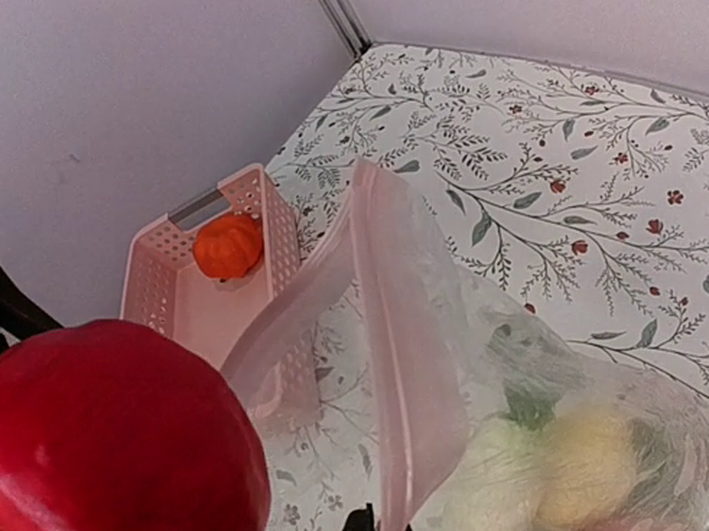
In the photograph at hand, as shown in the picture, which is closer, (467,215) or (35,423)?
(35,423)

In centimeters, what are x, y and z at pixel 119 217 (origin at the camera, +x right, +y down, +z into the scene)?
(-31.4, -6.5, 60.5)

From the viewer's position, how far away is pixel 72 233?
564mm

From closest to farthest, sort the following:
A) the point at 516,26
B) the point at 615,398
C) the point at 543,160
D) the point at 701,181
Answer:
the point at 615,398, the point at 701,181, the point at 543,160, the point at 516,26

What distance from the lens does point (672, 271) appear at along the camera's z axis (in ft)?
1.17

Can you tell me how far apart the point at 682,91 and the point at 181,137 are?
62.8 cm

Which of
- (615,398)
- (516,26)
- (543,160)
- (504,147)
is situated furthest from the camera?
(516,26)

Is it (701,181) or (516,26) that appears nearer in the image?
(701,181)

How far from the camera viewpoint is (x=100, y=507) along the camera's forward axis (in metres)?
0.07

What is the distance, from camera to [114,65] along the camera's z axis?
1.735 ft

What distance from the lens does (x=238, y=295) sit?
1.845 feet

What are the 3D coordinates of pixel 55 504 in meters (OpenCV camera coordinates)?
(-0.048, 0.038, 0.062)

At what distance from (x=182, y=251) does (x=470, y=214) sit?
1.203 feet

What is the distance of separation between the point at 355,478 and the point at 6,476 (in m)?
0.37

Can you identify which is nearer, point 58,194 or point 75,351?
point 75,351

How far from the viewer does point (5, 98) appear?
445 millimetres

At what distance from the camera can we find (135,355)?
86 mm

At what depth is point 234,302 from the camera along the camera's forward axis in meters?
0.56

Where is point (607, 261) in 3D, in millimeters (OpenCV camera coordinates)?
(219, -4, 389)

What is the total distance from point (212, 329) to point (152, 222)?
0.20 m

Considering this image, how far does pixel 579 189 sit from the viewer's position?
0.44 meters

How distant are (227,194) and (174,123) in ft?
0.51

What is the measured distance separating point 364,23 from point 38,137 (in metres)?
0.51
